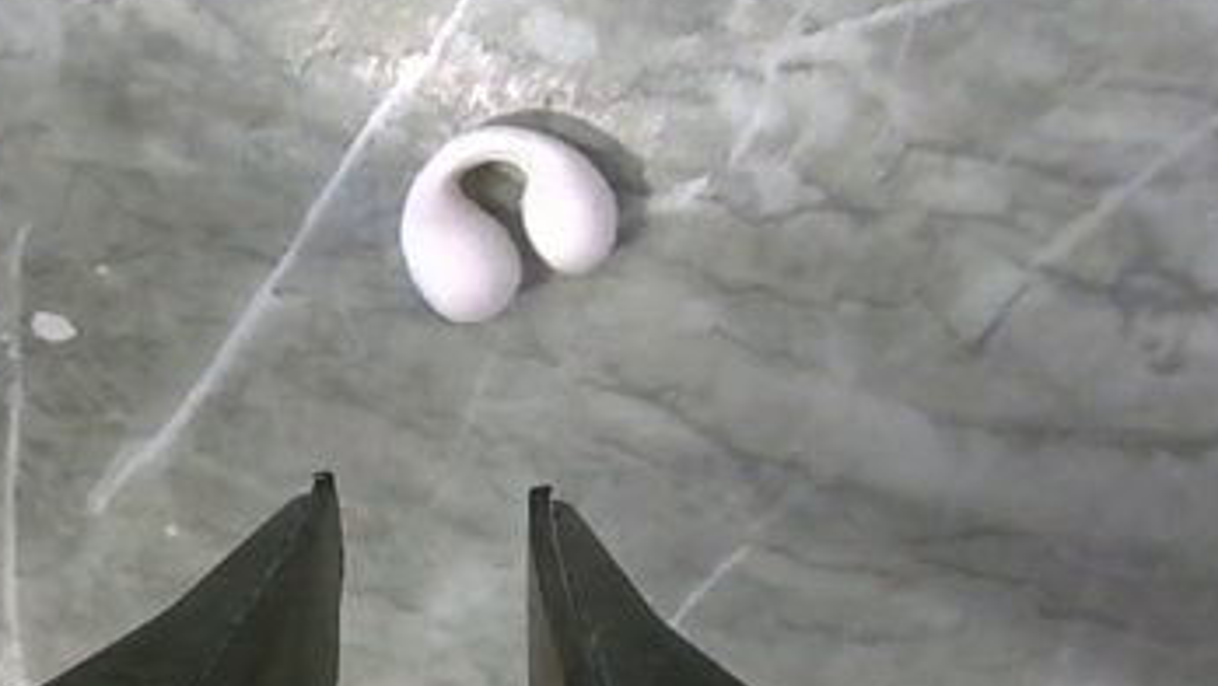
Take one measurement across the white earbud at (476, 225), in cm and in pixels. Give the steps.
True size ≈ 2.8 cm
Edge pixels: (407, 259), (596, 168)
Apparent size = √((596 - 407)² + (259 - 168)²) = 210 px
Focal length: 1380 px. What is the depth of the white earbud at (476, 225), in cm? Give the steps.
Depth = focal length · true size / apparent size = 1380 · 2.8 / 210 = 18.4 cm
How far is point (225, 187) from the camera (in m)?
0.20
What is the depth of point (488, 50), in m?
0.18
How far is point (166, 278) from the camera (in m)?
0.21
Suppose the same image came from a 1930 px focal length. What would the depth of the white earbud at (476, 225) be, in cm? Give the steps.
Depth = focal length · true size / apparent size = 1930 · 2.8 / 210 = 25.7 cm
